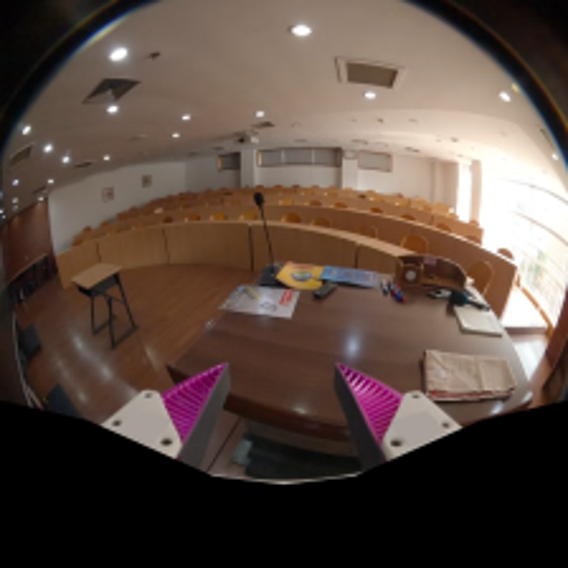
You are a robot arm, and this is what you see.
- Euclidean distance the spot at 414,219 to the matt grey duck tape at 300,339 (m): Matt grey duck tape not visible.
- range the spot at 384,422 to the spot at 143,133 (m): 3.81
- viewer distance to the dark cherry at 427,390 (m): Dark cherry not found.
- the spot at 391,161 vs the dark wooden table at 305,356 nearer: dark wooden table at 305,356
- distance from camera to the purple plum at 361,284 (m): Purple plum not visible.
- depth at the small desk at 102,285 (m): 1.53
